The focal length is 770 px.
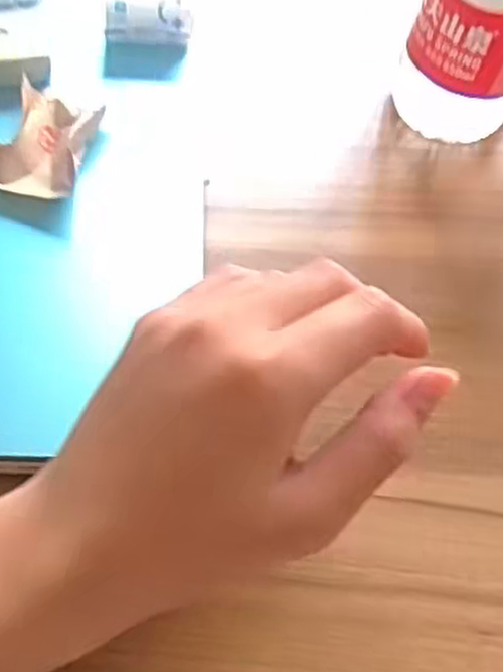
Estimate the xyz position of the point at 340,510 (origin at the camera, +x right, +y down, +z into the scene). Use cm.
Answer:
(2.5, 5.0, 22.6)

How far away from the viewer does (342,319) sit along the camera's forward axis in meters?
0.223

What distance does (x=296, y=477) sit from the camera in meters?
0.222

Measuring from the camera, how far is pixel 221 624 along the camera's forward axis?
28.2 cm

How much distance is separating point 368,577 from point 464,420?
0.084 metres

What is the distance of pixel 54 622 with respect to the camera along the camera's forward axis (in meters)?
0.219

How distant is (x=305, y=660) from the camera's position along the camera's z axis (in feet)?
0.924

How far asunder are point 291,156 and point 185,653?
0.239 meters

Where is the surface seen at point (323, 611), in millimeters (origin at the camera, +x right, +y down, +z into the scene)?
(26, 101, 287)

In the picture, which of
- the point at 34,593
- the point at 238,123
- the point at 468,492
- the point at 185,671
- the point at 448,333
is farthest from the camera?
the point at 238,123

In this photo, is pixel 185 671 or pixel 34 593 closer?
pixel 34 593

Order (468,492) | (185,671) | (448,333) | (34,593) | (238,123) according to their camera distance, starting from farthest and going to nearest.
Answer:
1. (238,123)
2. (448,333)
3. (468,492)
4. (185,671)
5. (34,593)

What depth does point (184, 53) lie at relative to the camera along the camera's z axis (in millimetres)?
391

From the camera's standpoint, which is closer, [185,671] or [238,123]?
[185,671]

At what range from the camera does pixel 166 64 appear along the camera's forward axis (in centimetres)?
38.8

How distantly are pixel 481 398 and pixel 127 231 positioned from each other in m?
0.179

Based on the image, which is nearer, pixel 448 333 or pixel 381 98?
pixel 448 333

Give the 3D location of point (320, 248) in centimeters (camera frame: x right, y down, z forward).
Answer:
(3.3, -4.2, 37.1)

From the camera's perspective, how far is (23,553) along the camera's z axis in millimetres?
222

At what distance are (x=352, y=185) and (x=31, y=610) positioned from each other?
0.258m

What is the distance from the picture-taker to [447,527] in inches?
12.32

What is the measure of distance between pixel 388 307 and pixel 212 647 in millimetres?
141

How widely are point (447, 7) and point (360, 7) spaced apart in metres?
0.092
